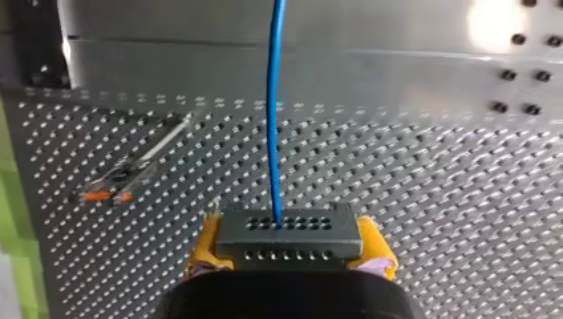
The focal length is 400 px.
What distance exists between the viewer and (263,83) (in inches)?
15.21

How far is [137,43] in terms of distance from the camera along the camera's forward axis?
383mm

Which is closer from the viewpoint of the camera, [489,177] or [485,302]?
[489,177]

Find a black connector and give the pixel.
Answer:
[288, 226]

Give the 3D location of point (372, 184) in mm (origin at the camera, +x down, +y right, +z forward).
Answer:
(14, 94, 419)

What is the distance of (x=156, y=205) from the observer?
1.494 ft

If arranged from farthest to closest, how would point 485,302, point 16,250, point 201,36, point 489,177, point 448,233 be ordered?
point 16,250, point 485,302, point 448,233, point 489,177, point 201,36

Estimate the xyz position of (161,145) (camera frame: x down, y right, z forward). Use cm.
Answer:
(-2.2, -10.8, 35.3)

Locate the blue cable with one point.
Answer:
(274, 100)

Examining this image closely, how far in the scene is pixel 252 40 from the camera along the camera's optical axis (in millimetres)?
372

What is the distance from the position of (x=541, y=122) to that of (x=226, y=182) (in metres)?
0.314

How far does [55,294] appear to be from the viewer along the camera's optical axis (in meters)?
0.524

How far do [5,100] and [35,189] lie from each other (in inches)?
4.10

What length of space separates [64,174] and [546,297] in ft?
1.838

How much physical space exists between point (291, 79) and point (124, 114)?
0.583ft

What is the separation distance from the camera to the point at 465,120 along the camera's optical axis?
1.255ft

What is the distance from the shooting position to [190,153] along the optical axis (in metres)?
0.427

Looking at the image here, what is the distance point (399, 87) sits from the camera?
0.376 meters

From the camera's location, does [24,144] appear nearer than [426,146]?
No
